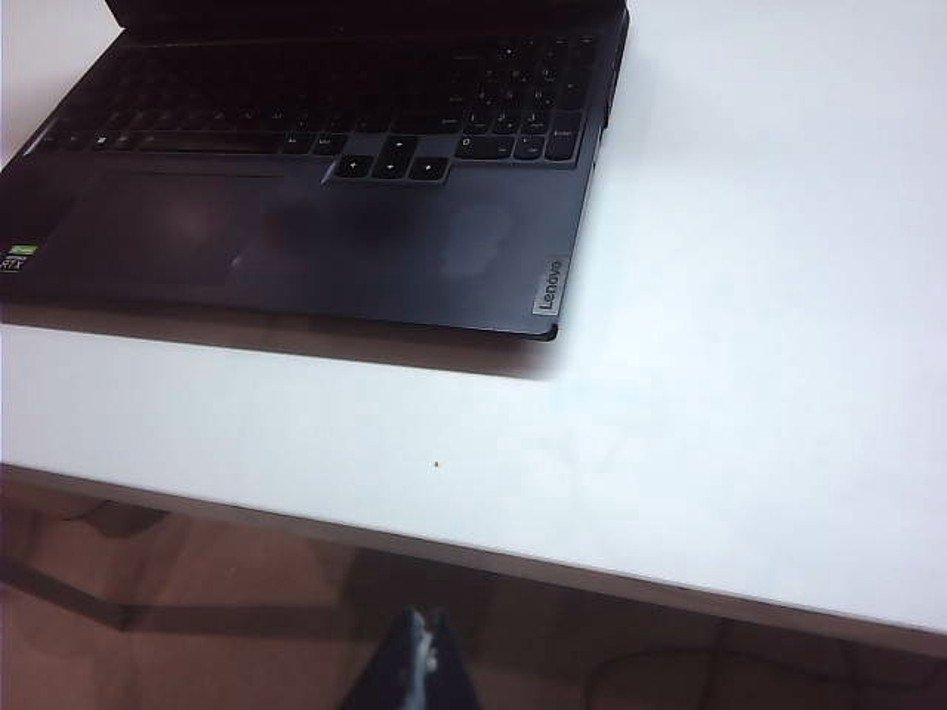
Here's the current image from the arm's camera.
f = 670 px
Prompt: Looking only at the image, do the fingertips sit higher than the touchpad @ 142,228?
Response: no

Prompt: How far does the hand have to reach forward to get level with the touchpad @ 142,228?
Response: ~26.8 cm

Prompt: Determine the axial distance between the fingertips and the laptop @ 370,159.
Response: ~29.0 cm

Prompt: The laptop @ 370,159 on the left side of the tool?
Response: yes

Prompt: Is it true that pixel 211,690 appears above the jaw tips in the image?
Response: no

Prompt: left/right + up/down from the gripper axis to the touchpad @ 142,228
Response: left 17.3 cm, then down 4.7 cm

